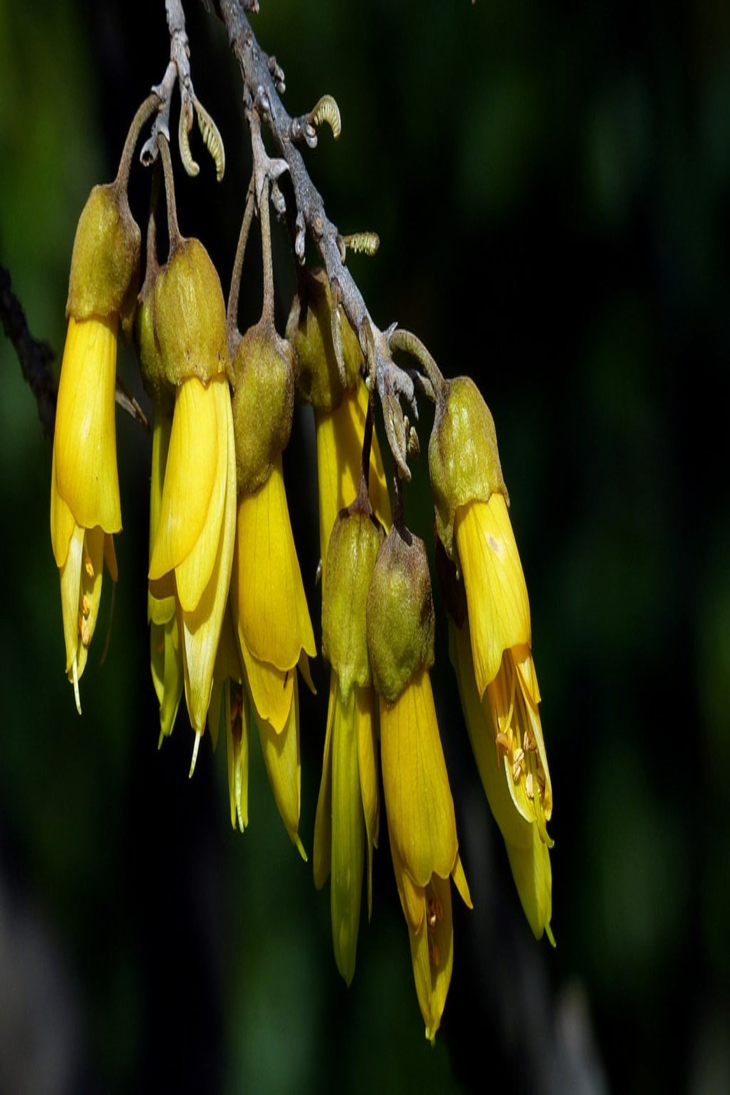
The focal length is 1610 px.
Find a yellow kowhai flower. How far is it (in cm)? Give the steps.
Position in the image: (490, 635)
Edges: (451, 381), (539, 933)
Size in the image = √((539 - 451)² + (933 - 381)²) = 559 px
True size ≈ 4.5 cm
Depth = focal length · true size / size in the image = 1610 · 4.5 / 559 = 13.0 cm
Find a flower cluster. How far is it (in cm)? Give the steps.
Position in the image: (260, 576)
Edges: (103, 188), (549, 938)
Size in the image = √((549 - 103)² + (938 - 188)²) = 873 px
True size ≈ 7.2 cm
Depth = focal length · true size / size in the image = 1610 · 7.2 / 873 = 13.3 cm
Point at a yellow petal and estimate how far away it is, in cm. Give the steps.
Position in the image: (209, 601)
Edges: (193, 726), (229, 401)
Size in the image = √((229 - 193)² + (726 - 401)²) = 327 px
True size ≈ 2.6 cm
Depth = focal length · true size / size in the image = 1610 · 2.6 / 327 = 12.8 cm
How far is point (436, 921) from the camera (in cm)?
13.3
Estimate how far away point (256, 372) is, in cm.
13.3
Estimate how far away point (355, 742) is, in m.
0.137
